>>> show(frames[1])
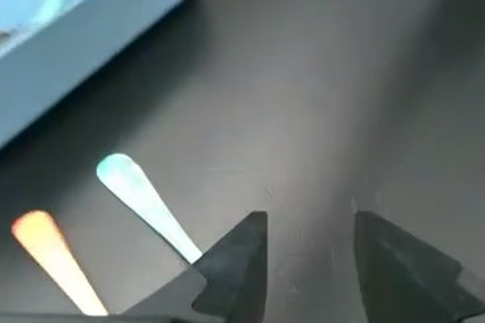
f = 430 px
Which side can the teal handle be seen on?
Left.
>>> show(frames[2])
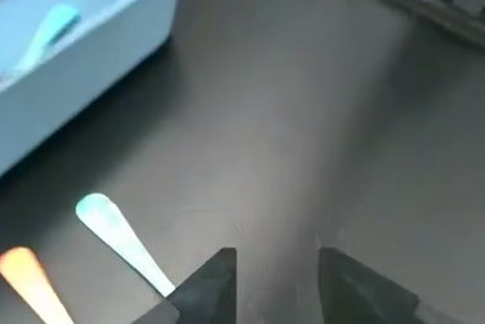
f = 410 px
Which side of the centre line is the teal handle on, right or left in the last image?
Left.
